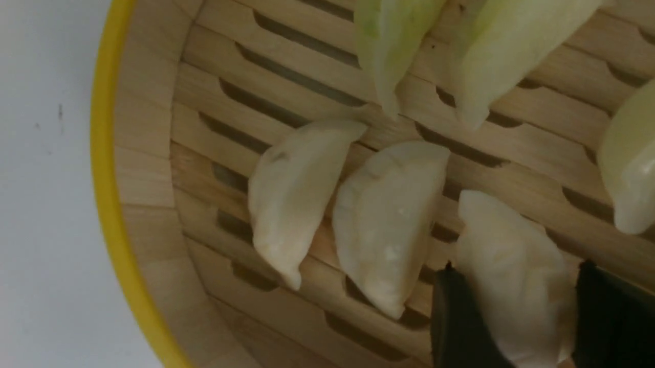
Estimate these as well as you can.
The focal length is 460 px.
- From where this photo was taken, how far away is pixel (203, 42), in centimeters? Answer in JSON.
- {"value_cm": 17.8}
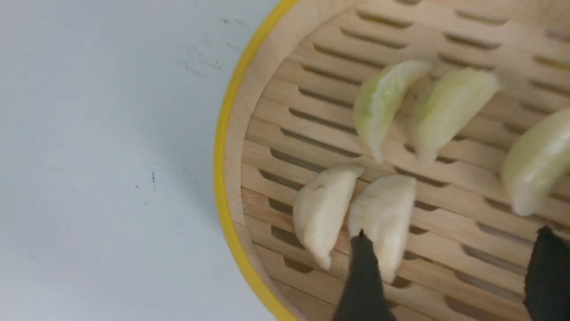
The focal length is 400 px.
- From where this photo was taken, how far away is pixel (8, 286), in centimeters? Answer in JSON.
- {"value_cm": 28.9}
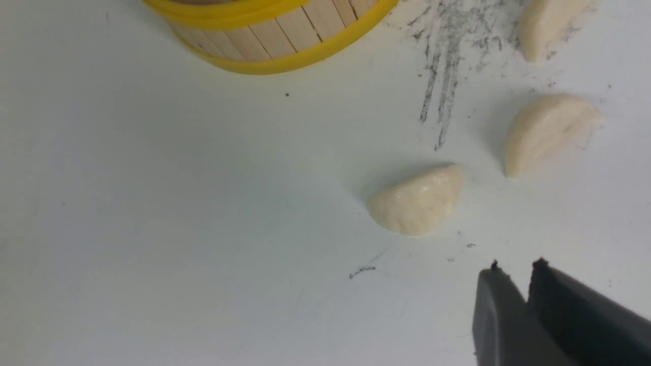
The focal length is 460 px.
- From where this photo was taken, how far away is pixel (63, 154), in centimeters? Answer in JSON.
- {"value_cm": 40.0}
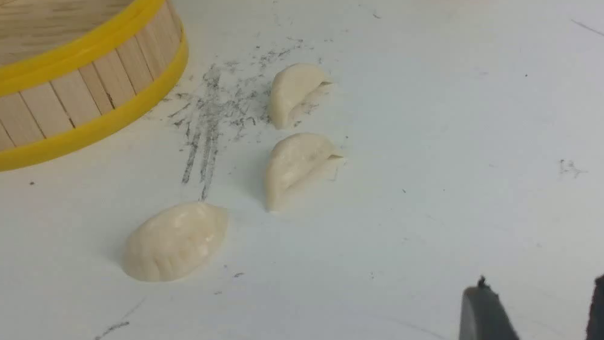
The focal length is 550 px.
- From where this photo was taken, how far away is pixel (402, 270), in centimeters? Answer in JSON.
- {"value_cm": 25.6}
